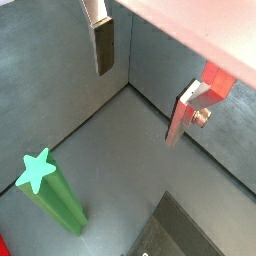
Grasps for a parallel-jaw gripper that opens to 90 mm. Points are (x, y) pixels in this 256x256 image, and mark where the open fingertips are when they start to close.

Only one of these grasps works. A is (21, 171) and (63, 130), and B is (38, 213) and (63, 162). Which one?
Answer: B

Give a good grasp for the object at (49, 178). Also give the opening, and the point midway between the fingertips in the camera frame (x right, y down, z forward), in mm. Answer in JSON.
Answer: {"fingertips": [[24, 214], [69, 161]], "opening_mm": 57, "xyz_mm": [-82, 46, 166]}

